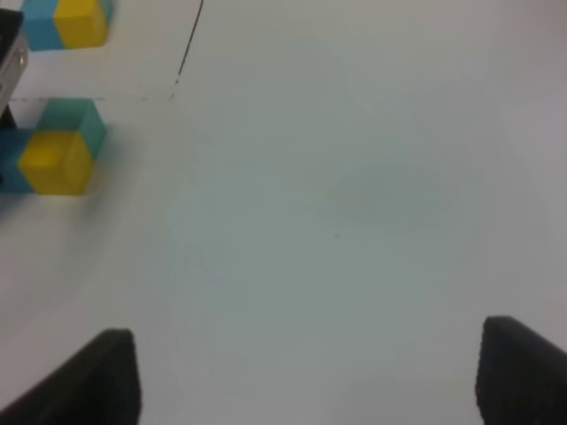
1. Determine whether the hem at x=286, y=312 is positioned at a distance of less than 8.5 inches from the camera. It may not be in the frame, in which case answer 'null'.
null
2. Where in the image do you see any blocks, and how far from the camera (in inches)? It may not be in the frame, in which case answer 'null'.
x=54, y=162, 16.7 inches
